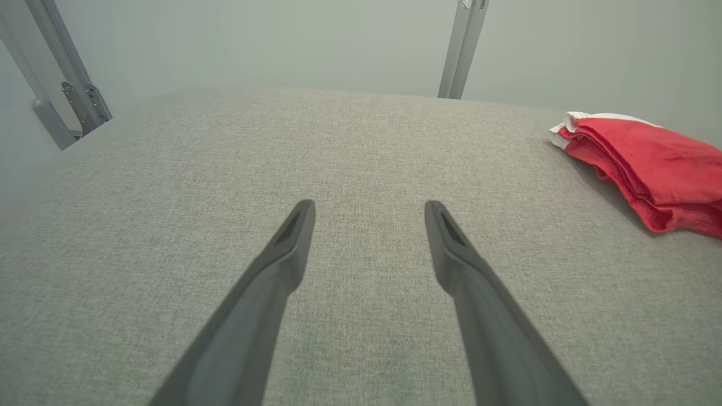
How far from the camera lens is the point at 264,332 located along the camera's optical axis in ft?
0.219

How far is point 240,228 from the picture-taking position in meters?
0.202

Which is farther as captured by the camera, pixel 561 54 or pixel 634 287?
pixel 561 54

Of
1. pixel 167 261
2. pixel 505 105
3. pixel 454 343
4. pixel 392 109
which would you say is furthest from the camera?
pixel 505 105

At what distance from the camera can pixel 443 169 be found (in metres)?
0.265

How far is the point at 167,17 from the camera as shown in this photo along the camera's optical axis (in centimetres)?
63.9

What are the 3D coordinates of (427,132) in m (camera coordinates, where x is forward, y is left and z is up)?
(0.321, -0.074, 0.069)

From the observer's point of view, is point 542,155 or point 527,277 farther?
point 542,155

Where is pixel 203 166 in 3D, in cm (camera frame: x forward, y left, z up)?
(25.4, 15.1, 2.4)

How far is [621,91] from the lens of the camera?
0.714m

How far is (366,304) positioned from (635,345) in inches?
6.51

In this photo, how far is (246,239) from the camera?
0.195m

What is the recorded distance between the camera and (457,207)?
0.227 m

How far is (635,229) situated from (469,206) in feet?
0.459

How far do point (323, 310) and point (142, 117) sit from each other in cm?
36.1

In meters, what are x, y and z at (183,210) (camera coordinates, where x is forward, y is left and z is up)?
(0.212, 0.143, -0.015)

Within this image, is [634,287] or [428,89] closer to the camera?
[634,287]

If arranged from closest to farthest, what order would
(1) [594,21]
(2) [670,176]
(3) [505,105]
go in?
(2) [670,176]
(3) [505,105]
(1) [594,21]

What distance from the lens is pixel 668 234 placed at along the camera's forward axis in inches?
8.62

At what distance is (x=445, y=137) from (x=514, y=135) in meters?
0.089

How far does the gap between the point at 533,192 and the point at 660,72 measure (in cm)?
81.8

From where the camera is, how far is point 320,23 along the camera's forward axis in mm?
642

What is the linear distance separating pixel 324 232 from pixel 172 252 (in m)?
0.106
